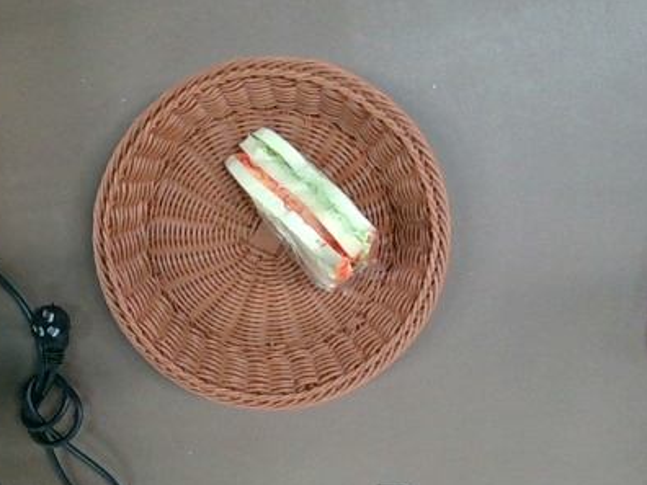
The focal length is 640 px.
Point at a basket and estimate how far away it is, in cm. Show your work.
Location: (187, 332)
Edge pixels: (93, 234), (450, 234)
Size in the image = 450 - 93 = 357 px
Physical size ≈ 29.1 cm
Distance = focal length * physical size / size in the image = 640 * 29.1 / 357 = 52.2 cm
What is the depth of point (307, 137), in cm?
53.7
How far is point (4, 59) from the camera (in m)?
0.55
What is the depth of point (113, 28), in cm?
53.5
